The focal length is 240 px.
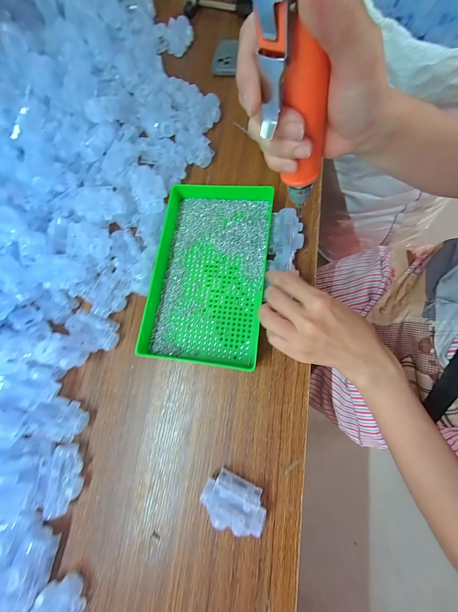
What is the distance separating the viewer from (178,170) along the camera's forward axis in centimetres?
37.3

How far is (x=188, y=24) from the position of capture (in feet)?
1.40

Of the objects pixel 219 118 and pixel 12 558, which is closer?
pixel 12 558

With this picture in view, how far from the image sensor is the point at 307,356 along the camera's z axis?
234mm

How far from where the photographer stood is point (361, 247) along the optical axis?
741mm

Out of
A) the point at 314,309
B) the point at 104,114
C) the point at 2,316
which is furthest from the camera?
the point at 104,114

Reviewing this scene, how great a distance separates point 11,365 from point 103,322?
0.10m

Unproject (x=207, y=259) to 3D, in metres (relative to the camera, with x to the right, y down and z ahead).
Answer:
(-0.030, -0.067, 0.337)

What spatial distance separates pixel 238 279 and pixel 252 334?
7.7 cm

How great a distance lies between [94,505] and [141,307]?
9.72 inches

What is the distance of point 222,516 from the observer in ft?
0.84

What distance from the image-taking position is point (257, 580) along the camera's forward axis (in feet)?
0.83

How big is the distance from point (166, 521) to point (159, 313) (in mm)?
243

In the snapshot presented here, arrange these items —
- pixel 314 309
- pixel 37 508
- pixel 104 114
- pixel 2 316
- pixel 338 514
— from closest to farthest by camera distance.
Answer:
pixel 314 309
pixel 37 508
pixel 2 316
pixel 104 114
pixel 338 514

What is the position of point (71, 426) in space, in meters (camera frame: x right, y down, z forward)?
(-0.192, 0.146, 0.302)

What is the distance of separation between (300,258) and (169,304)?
192mm

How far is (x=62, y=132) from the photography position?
375 mm

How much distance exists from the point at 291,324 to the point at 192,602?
313 mm

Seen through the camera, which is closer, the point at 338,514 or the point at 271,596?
the point at 271,596

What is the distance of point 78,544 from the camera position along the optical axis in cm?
28.8

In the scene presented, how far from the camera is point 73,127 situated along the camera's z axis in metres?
0.37

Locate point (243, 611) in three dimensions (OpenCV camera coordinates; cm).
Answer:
(1.6, 31.3, 25.3)

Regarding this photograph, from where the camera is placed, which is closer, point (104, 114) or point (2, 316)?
point (2, 316)
